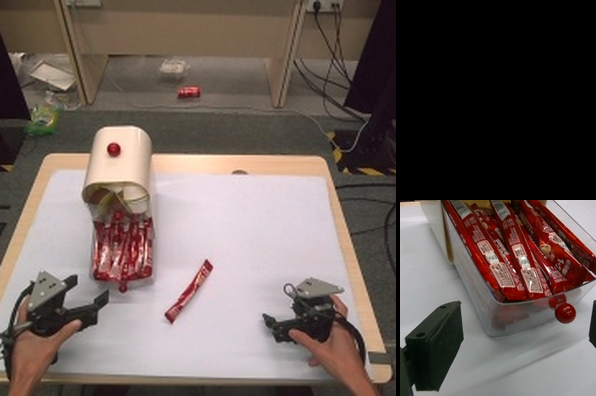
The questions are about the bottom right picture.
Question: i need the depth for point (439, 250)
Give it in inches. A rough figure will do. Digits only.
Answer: 10

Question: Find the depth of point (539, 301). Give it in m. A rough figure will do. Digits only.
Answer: 0.12

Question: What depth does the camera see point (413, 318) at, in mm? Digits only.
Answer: 171

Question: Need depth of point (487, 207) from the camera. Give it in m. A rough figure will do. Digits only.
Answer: 0.21

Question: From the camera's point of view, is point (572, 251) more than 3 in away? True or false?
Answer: true

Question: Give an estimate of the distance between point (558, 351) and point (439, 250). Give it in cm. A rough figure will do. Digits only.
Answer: 20

